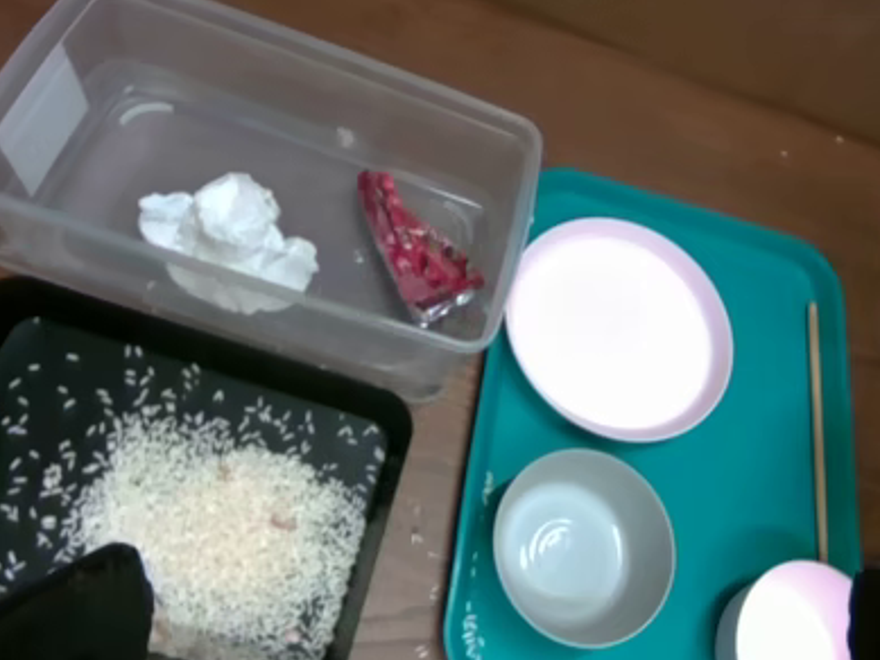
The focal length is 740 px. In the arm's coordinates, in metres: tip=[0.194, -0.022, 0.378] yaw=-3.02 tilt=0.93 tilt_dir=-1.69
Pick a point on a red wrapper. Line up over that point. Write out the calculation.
Red wrapper: at (440, 281)
Where the gripper would land: (304, 647)
Offset right in the picture ≈ 0.063 m
Offset up in the picture ≈ 0.236 m
Picture right, in the arm's axes = (cos(yaw), sin(yaw)) = (cos(-3.02), sin(-3.02)) = (-0.993, -0.121)
Picture up, in the arm's axes = (-sin(yaw), cos(yaw)) = (0.121, -0.993)
Move = offset right × picture right + offset up × picture up = 0.063 × (-0.993, -0.121) + 0.236 × (0.121, -0.993) = (-0.034, -0.242) m
Target = tip + move = (0.194, -0.022) + (-0.034, -0.242) = (0.160, -0.264) m
Length of the move = √((-0.034)² + (-0.242)²) = 0.244 m
Lined up before the move (within 0.02 m)? 0.244 ≥ 0.02, so no
